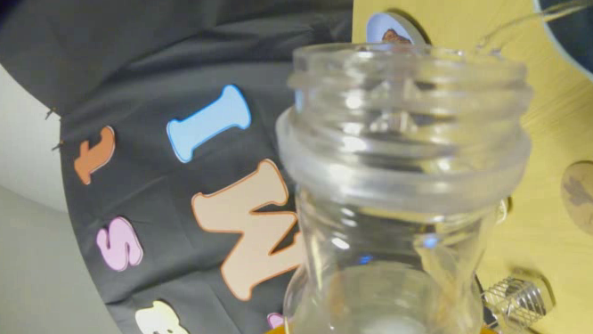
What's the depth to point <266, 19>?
Approx. 84.4 centimetres
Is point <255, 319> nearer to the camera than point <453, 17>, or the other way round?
Point <453, 17>
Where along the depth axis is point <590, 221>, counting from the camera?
Approx. 16.9 centimetres
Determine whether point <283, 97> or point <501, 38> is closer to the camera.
Point <501, 38>
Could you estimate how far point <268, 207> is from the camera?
Approx. 79.5 centimetres
